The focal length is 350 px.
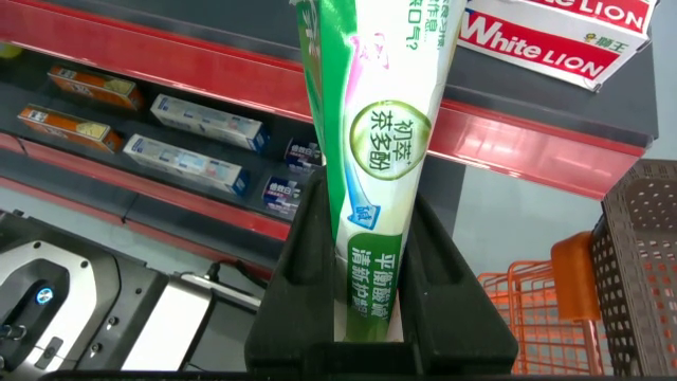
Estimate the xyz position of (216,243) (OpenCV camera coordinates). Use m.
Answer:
(-0.357, 0.156, 1.032)

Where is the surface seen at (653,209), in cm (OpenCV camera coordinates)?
(27.0, 1.5, 29.2)

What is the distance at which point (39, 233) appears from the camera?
0.391m

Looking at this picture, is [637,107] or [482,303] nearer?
[482,303]

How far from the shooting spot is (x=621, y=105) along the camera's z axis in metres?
0.215

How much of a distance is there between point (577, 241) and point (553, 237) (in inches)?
33.83

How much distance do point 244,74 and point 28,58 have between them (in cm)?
87.8

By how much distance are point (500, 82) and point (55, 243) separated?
463 mm

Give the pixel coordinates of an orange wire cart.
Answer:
(529, 307)

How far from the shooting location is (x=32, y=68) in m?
0.785

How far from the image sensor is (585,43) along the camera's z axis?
0.197 metres

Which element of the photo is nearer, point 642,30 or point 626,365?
point 642,30

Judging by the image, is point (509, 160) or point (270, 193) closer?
point (509, 160)

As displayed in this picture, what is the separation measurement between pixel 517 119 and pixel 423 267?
0.568 ft

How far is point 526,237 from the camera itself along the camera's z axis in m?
1.063

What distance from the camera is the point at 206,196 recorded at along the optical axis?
649 millimetres

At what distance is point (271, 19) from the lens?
24.4 cm

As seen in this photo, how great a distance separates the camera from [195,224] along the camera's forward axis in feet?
3.447
